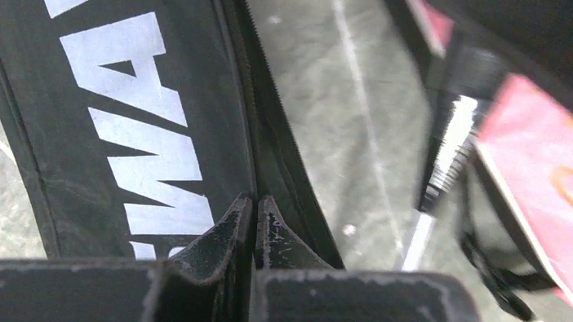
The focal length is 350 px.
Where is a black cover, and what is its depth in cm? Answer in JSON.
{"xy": [75, 24], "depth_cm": 18.0}
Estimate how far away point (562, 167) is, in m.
0.185
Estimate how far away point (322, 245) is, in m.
0.218
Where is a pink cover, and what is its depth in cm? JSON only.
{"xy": [553, 165], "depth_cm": 18.4}
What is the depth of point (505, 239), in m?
0.224
